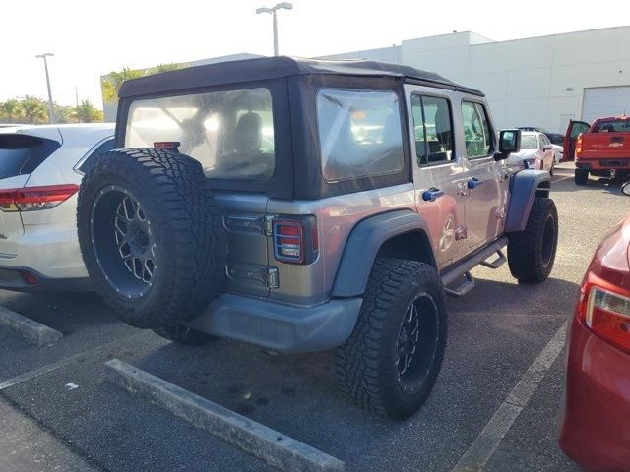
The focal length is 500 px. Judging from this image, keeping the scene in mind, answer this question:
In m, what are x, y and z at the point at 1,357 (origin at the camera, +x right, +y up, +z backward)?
(-2.37, -0.92, -3.80)

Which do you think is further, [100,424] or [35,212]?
[35,212]

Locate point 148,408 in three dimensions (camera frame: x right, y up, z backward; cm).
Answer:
(-101, -104, -304)

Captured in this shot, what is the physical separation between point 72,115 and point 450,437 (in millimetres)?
53786

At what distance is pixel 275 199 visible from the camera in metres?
2.46

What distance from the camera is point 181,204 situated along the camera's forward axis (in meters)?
2.37

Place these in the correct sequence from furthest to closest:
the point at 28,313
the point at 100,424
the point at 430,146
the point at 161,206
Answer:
the point at 28,313
the point at 430,146
the point at 100,424
the point at 161,206

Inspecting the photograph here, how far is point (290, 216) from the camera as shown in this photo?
7.82 ft

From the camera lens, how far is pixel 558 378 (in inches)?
128

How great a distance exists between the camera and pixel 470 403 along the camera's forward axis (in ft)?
9.86

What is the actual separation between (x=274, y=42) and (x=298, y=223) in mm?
16111

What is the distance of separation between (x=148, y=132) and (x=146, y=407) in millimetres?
1741

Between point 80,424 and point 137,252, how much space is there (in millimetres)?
1119

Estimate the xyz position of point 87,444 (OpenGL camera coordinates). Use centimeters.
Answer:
(-123, -113, -271)

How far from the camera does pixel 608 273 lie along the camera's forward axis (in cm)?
184

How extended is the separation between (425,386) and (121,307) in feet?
5.76

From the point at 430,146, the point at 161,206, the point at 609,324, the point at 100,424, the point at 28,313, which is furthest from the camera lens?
the point at 28,313

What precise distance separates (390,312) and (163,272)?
3.75 feet

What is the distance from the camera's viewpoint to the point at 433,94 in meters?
3.47

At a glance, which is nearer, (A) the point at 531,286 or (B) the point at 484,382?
(B) the point at 484,382

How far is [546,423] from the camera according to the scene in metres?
2.78

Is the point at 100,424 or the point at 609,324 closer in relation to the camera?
the point at 609,324

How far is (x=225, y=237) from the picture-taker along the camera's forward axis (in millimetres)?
2551
